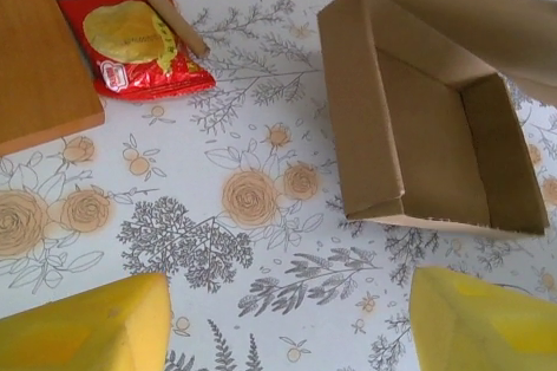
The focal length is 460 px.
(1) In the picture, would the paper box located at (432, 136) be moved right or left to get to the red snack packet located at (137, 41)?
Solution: left
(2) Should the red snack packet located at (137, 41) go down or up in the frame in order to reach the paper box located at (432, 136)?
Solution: down
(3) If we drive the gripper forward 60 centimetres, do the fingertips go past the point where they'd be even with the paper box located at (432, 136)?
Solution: yes
